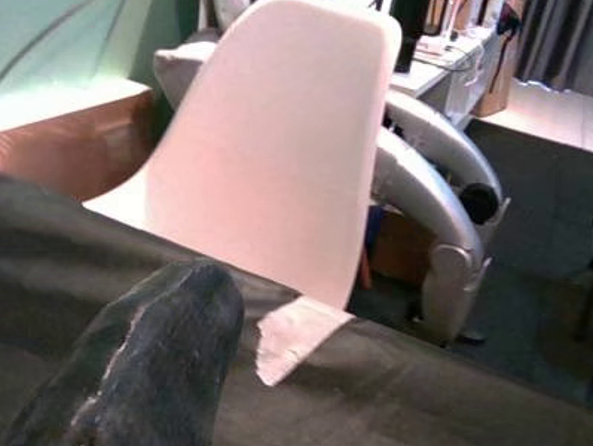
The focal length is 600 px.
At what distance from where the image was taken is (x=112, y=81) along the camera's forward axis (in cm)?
96.2

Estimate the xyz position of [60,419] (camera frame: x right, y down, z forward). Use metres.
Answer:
(-0.024, 0.020, 0.066)

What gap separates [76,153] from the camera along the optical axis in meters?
0.90

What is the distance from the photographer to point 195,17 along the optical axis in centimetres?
106.8

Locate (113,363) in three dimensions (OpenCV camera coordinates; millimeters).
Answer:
(-21, 16, 73)

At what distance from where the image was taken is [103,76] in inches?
37.14

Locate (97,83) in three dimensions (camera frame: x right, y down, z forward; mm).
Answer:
(-301, -213, 940)

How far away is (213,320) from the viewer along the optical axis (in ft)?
0.30

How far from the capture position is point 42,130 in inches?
33.46

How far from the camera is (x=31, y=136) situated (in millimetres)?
840

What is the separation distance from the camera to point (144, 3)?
95.8 centimetres

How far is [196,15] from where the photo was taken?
1072 millimetres

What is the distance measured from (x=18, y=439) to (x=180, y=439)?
0.02 m
